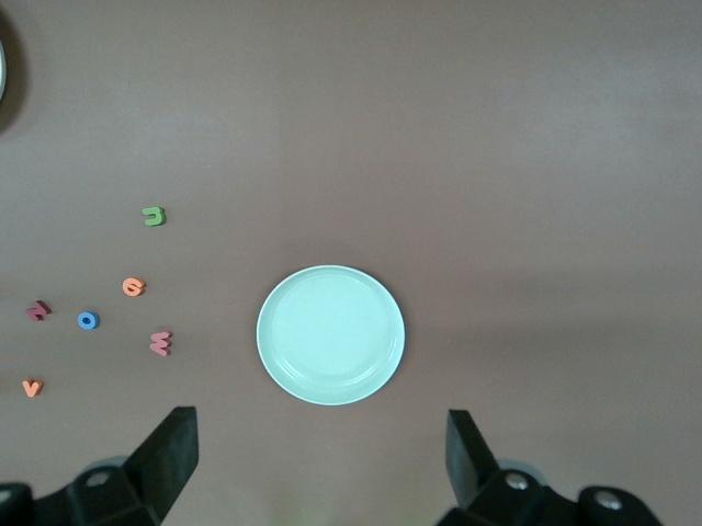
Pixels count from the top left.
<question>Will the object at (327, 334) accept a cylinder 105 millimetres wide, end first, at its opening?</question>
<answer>Yes.</answer>
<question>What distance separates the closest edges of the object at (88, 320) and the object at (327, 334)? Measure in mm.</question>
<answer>227 millimetres.</answer>
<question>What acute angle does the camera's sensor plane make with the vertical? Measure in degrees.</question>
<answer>80°.</answer>
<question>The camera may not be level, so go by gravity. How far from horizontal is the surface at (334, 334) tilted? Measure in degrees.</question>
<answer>0°.</answer>
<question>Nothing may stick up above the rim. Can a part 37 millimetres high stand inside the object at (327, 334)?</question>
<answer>No.</answer>
